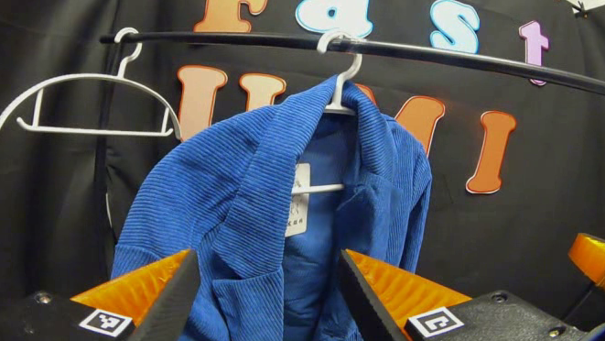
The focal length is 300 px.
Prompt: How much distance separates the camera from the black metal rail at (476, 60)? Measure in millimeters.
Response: Approximately 247 millimeters.

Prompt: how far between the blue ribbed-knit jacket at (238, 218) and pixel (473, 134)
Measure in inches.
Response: Approximately 30.3 inches.

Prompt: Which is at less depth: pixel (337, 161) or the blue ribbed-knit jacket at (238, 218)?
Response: The blue ribbed-knit jacket at (238, 218).

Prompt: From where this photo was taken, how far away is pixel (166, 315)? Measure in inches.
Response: Approximately 3.8 inches.

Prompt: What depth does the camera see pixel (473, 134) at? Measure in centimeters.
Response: Approximately 75.8 centimeters.

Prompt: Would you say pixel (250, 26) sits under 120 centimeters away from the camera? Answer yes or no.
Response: Yes.

